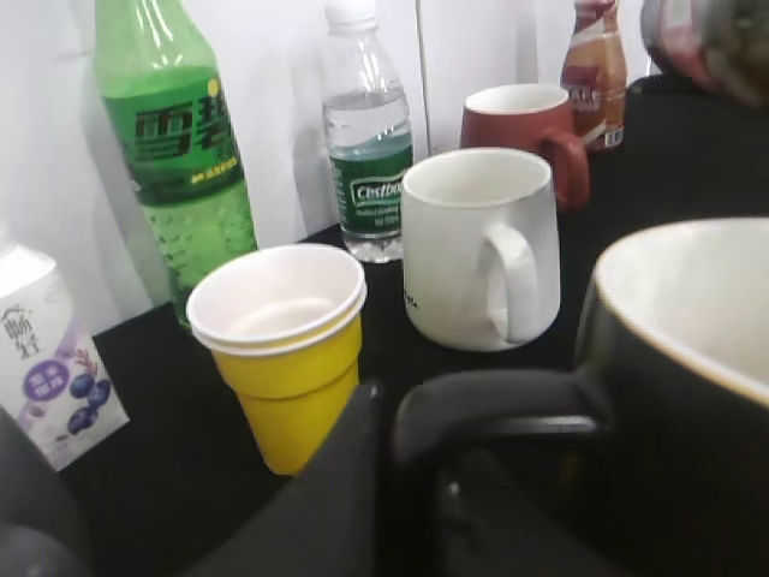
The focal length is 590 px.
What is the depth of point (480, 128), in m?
0.40
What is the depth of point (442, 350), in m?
0.31
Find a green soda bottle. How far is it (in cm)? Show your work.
Location: (174, 144)
Opposite edges: (126, 168), (233, 132)
Size in the image = √((233 − 126)² + (168 − 132)²) = 113 px
Physical size ≈ 5.3 cm
Depth = focal length × physical size / size in the image = 590 × 5.3 / 113 = 27.7 cm
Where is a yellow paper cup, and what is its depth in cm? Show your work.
Location: (282, 349)
Opposite edges: (228, 386), (360, 313)
Size in the image = √((360 − 228)² + (386 − 313)²) = 151 px
Physical size ≈ 5.6 cm
Depth = focal length × physical size / size in the image = 590 × 5.6 / 151 = 21.9 cm
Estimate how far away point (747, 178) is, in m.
0.44
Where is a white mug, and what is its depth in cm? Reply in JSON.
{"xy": [481, 247], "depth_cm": 27.4}
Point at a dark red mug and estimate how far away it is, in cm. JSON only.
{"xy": [529, 126], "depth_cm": 38.8}
